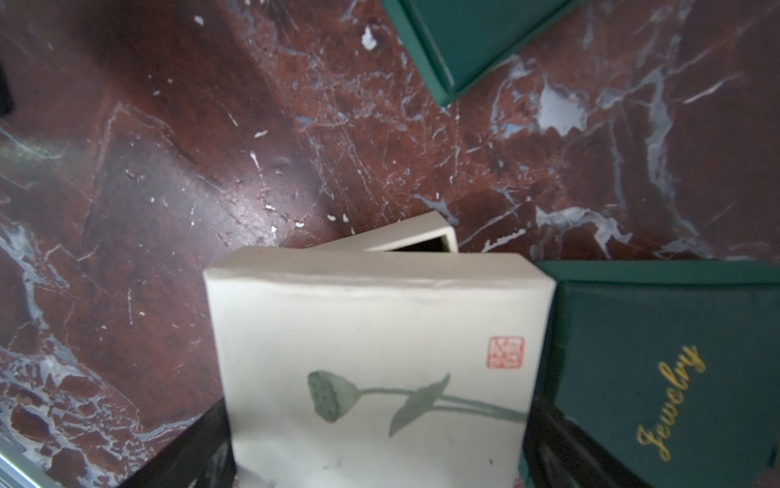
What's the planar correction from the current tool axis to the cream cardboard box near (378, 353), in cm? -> left: 0.1, then up: 3.2
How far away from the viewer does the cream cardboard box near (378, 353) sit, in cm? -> 7.2
